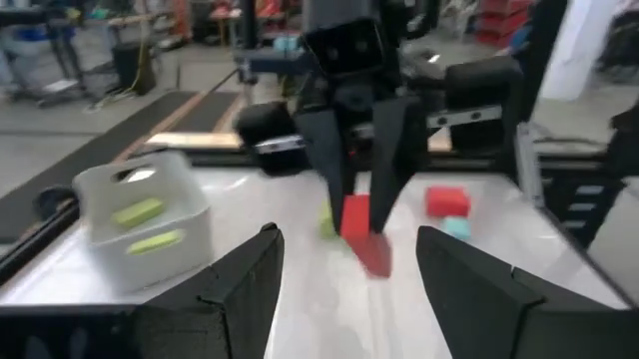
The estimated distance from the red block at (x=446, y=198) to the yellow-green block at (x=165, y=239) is 15 inches.
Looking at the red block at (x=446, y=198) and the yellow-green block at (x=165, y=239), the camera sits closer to the yellow-green block.
